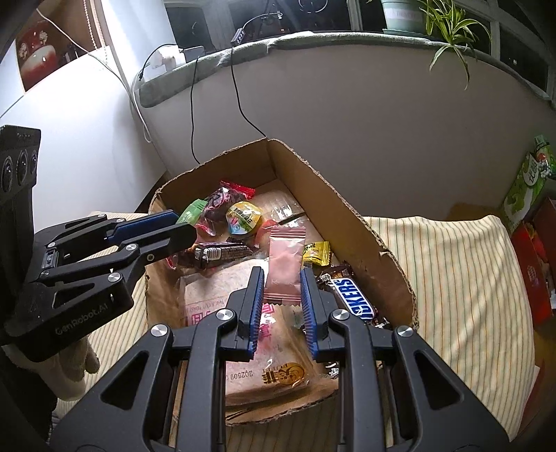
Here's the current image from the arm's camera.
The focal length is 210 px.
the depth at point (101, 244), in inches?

4.7 in

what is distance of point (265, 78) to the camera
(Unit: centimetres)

38.3 cm

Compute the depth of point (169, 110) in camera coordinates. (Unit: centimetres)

47.8 cm

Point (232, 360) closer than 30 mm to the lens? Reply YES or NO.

NO

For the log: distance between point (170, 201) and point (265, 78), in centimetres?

32.7 cm

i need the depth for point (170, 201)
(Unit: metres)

0.251 m

